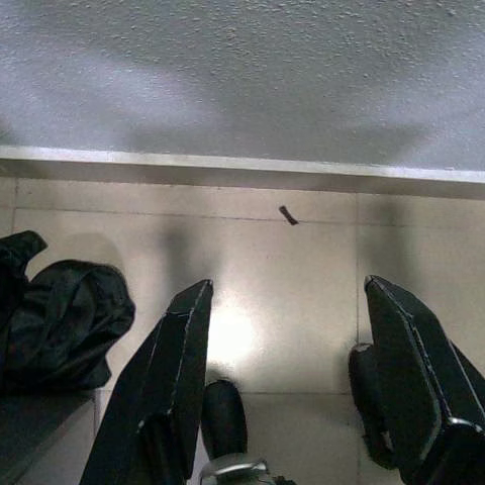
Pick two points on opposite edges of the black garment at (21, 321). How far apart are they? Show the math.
Actual size ~ 23.7 cm
Edges: (20, 234), (23, 390)
Size in the image = sqrt((23 - 20)**2 + (390 - 234)**2) = 156 px
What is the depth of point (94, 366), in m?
0.629
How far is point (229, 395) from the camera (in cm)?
63.5
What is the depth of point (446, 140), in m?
0.515
